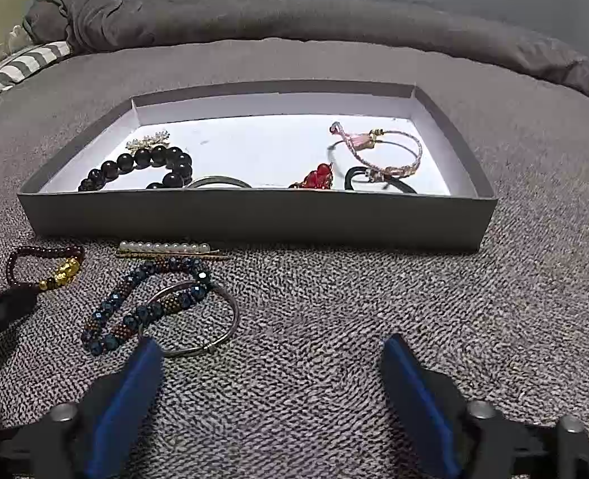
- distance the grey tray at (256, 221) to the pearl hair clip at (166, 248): 5.2 cm.
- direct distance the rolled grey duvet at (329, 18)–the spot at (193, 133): 57.9 cm.
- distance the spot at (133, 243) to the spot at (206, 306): 6.7 cm.
